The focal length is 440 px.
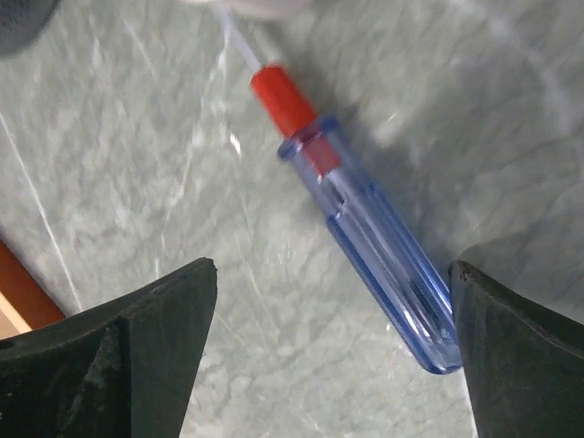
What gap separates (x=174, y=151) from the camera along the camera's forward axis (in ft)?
0.661

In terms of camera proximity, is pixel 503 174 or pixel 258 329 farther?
pixel 258 329

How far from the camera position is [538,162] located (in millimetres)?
123

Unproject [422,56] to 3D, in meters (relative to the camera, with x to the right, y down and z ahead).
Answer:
(0.041, -0.051, 0.132)

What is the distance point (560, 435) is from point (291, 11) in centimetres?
13.1

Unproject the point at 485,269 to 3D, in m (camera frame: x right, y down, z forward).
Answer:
(0.066, 0.017, 0.141)

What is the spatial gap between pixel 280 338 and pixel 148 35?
0.143 m

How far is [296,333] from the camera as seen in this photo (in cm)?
19.5

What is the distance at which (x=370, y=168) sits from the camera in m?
0.153

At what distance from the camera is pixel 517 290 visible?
137 mm

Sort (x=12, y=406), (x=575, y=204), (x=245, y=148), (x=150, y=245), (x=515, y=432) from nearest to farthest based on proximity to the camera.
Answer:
(x=12, y=406), (x=515, y=432), (x=575, y=204), (x=245, y=148), (x=150, y=245)

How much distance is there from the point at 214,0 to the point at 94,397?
0.305 feet

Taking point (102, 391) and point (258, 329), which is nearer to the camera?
point (102, 391)

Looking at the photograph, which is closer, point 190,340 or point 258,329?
point 190,340

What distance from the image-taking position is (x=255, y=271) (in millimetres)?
197

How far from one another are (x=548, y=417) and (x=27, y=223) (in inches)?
11.73

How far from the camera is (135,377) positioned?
3.91 inches

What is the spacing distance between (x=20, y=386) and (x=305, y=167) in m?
0.100

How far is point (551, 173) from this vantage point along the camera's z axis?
122 mm

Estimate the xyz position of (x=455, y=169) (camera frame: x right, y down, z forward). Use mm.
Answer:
(54, -16, 137)

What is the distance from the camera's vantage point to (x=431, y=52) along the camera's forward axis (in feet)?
0.428

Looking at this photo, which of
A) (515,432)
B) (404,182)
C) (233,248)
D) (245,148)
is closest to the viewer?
(515,432)

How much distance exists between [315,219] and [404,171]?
0.139ft
